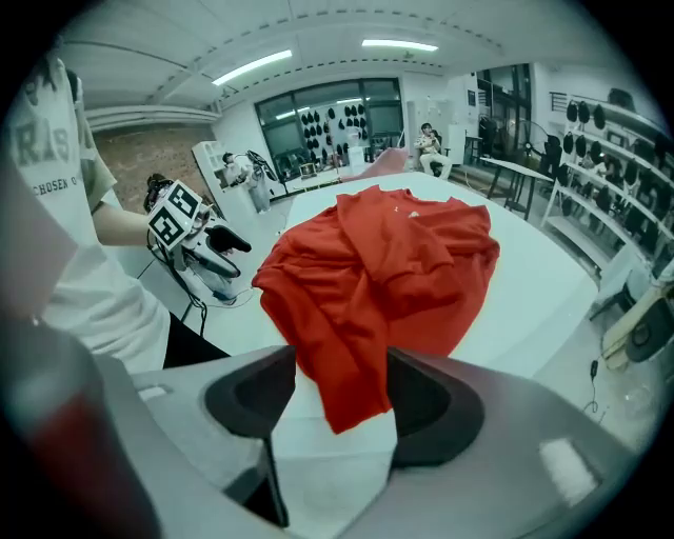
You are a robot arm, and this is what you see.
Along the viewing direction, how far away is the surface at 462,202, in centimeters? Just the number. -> 30.6
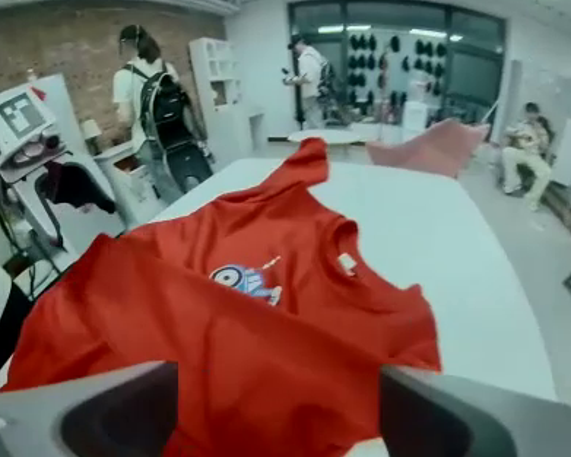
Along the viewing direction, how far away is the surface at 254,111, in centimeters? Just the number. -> 357.9
